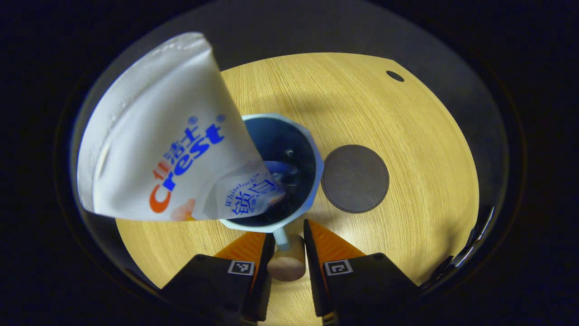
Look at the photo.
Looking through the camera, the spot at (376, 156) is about 19.5 cm away.
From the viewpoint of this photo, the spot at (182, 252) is 15.8 cm away.
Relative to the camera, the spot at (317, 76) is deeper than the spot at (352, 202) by 9.2 cm.
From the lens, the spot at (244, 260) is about 6.9 cm away.
